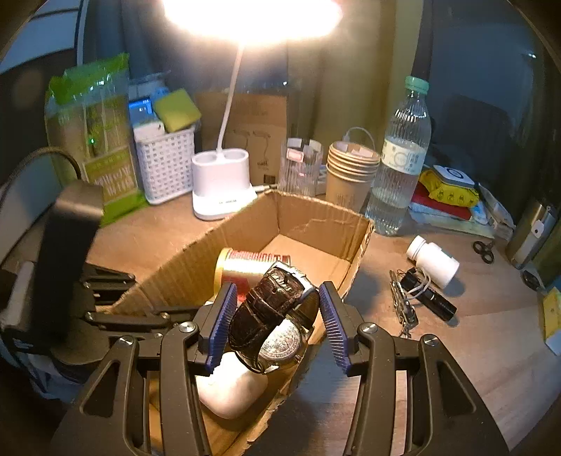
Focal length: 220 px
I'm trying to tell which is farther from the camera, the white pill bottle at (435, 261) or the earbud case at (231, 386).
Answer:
the white pill bottle
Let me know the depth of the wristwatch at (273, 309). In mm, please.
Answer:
93 mm
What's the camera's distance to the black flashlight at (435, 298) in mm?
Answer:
195 mm
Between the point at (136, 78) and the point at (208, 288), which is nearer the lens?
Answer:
the point at (208, 288)
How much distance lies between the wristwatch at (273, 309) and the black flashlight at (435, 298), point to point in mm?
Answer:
219 mm
